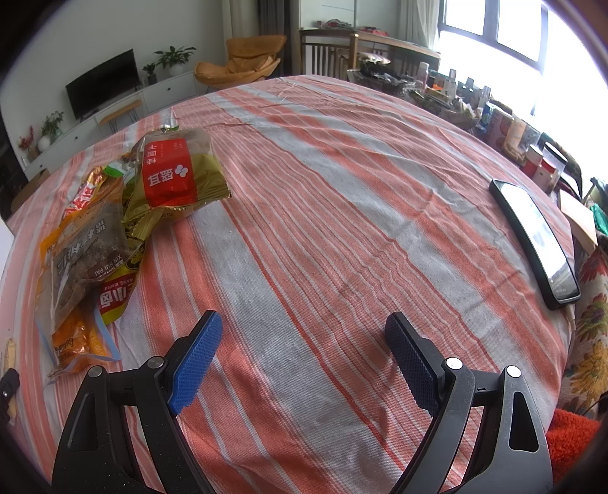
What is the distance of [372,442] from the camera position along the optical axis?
0.08 metres

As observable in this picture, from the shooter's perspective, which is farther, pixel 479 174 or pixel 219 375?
pixel 479 174

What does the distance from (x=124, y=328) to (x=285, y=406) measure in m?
0.11

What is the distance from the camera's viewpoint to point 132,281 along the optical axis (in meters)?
0.13

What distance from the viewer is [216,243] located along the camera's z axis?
0.501 feet

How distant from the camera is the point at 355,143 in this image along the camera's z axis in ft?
0.78

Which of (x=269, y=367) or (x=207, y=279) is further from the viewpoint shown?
(x=207, y=279)

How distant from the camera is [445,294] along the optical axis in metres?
0.13

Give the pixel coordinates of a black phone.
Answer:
(540, 243)

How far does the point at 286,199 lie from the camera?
178mm

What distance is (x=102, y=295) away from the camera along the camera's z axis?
0.11m

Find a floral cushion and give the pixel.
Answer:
(593, 312)

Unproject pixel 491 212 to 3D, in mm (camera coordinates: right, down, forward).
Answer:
(187, -39, 172)

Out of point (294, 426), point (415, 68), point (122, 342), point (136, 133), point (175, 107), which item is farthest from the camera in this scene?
point (415, 68)

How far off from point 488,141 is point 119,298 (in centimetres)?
81.1

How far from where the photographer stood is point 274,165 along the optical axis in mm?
209

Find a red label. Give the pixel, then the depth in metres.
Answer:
[171,175], 0.130 metres

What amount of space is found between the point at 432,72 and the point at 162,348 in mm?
1107

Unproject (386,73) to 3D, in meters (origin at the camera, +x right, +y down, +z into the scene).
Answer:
(0.319, -0.667, 0.649)

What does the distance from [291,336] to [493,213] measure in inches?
8.60
